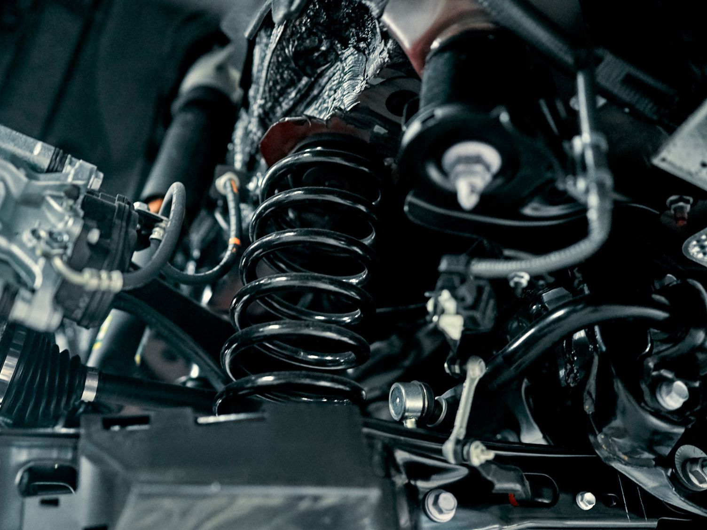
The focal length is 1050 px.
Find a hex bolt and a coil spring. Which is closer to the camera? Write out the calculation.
Hex bolt: pixel (470, 170), depth ≈ 78.3 cm
Coil spring: pixel (304, 279), depth ≈ 95.4 cm
Comparison: 78.3 < 95.4
Closer: hex bolt
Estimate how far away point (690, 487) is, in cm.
94.5
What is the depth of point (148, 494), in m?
0.797
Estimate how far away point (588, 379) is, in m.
0.962
